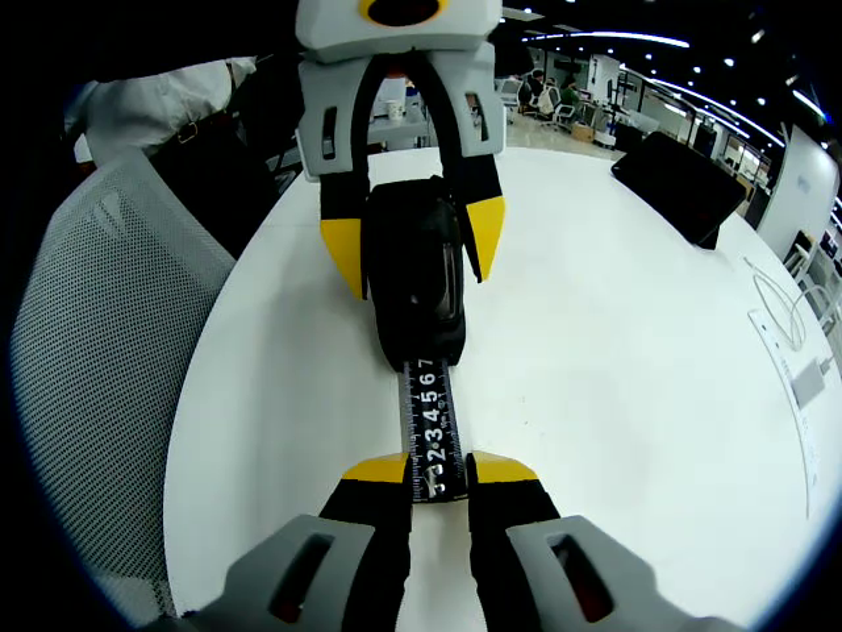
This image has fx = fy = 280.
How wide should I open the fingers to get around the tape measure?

~0.9 inches

